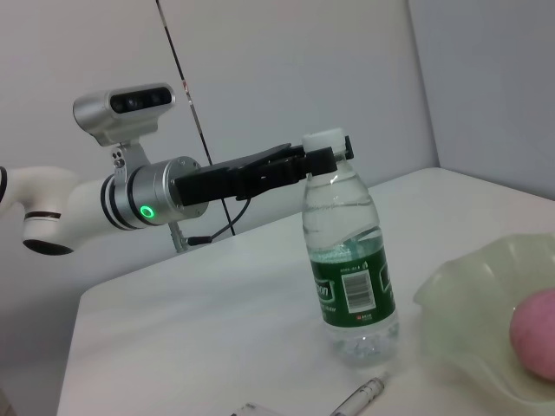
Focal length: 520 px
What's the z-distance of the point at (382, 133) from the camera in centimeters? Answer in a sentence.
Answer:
The point at (382, 133) appears at a camera distance of 85.5 cm.
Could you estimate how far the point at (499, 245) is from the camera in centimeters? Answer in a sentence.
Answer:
From where the picture was taken, the point at (499, 245) is about 45.8 cm away.
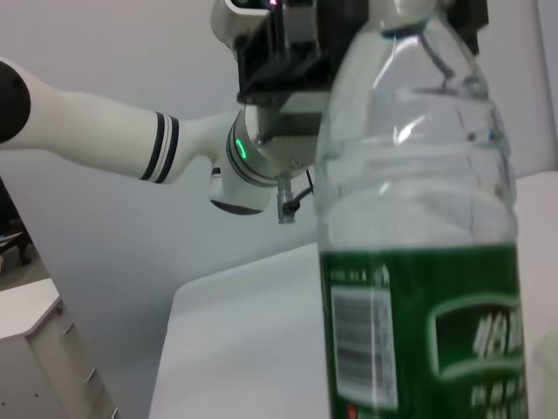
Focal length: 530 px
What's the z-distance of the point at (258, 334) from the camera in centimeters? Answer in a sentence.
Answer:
The point at (258, 334) appears at a camera distance of 59.0 cm.
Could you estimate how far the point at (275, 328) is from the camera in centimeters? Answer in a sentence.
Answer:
From where the picture was taken, the point at (275, 328) is about 59.2 cm away.
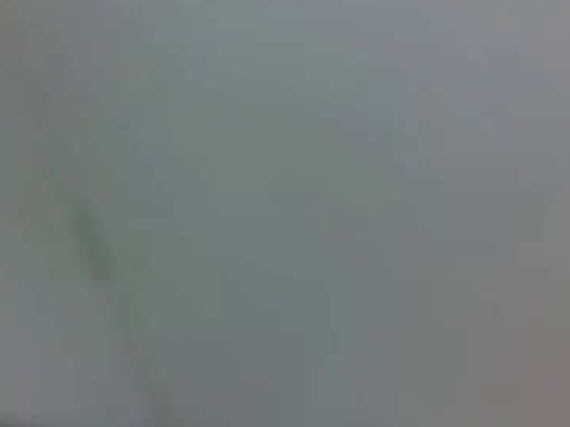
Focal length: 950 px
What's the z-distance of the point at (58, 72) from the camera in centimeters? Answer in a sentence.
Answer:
The point at (58, 72) appears at a camera distance of 51.6 cm.
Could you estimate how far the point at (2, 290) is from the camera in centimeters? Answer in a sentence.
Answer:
From where the picture was taken, the point at (2, 290) is about 65.8 cm away.
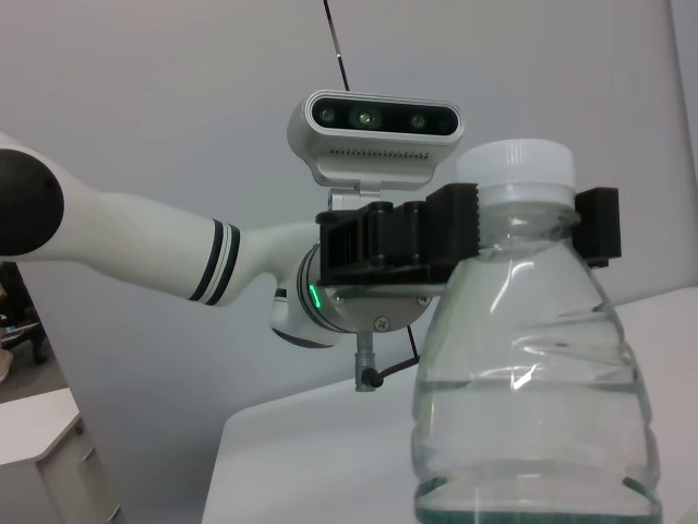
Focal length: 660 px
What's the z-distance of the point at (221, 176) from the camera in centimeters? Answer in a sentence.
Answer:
The point at (221, 176) appears at a camera distance of 72.7 cm.
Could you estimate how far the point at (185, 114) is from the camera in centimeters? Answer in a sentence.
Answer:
From where the picture was taken, the point at (185, 114) is about 70.7 cm away.
